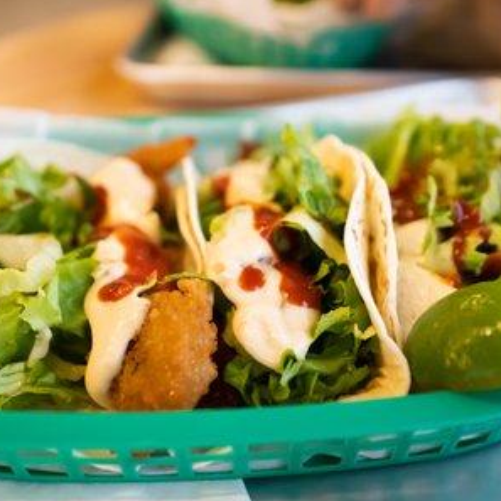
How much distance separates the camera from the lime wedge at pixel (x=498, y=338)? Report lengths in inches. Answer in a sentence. The depth of the lime wedge at pixel (x=498, y=338) is 13.8 inches.
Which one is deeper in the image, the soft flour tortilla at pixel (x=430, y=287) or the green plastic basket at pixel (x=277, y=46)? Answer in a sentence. Depth comparison of the green plastic basket at pixel (x=277, y=46) and the soft flour tortilla at pixel (x=430, y=287): the farther is the green plastic basket.
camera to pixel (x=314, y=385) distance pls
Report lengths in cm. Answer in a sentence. Pixel (x=314, y=385) is at a depth of 38.0 centimetres.
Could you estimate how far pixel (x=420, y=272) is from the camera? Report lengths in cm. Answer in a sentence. Seen from the camera, pixel (x=420, y=272) lies at a depth of 40.9 centimetres.
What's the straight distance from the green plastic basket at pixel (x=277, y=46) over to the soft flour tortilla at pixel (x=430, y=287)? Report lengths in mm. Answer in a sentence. Going straight from the green plastic basket at pixel (x=277, y=46) to the soft flour tortilla at pixel (x=430, y=287) covers 278 millimetres.
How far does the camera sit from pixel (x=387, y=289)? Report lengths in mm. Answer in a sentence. Seen from the camera, pixel (x=387, y=289) lies at a depth of 396 millimetres.
